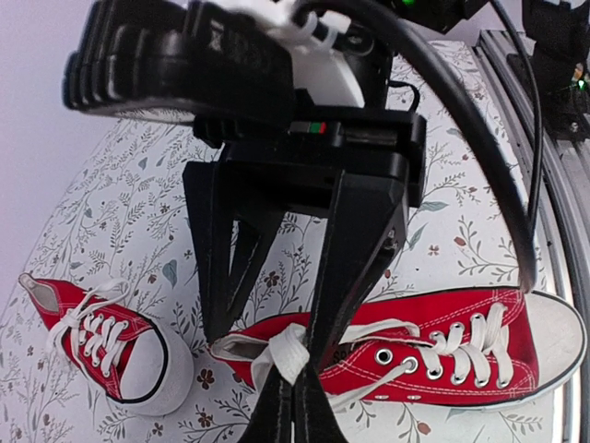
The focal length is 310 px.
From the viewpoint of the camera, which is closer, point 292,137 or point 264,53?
point 264,53

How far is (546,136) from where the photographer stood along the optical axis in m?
0.275

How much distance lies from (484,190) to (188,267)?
0.994 ft

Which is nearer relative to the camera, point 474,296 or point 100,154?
point 474,296

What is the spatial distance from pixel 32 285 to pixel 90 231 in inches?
5.41

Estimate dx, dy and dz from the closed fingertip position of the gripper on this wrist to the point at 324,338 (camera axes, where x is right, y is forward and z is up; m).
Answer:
(0.011, 0.014, 0.008)

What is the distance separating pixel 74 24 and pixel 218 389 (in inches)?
27.49

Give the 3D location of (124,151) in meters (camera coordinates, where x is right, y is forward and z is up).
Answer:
(-0.296, 0.495, 0.115)

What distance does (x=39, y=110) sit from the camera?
423 millimetres

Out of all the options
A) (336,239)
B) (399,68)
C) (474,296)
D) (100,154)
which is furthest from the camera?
(100,154)

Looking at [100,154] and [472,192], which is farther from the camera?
[100,154]

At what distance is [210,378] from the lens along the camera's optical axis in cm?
23.2

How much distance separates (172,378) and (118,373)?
5.7 centimetres

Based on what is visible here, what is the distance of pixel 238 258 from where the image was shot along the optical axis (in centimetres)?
15.7

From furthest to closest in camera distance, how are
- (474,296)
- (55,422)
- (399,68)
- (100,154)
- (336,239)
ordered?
(100,154)
(399,68)
(55,422)
(474,296)
(336,239)

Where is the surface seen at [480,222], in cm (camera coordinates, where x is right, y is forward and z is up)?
(16.8, 24.7, -0.5)

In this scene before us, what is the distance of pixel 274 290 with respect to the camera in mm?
266

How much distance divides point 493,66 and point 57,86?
2.558 ft

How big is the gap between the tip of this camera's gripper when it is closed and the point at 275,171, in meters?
0.075

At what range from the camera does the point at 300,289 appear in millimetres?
261

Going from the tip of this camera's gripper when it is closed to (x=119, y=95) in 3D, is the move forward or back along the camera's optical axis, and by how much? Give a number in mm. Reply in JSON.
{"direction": "back", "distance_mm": 44}

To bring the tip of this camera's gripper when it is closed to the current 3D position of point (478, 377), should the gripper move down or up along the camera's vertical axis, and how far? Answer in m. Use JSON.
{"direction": "down", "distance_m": 0.037}

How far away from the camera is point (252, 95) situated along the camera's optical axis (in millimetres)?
69

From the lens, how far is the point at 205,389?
22.7 centimetres

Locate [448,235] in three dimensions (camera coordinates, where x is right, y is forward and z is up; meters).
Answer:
(0.135, 0.249, -0.016)

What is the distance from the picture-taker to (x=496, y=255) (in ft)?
0.738

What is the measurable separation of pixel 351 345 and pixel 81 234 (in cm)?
42.2
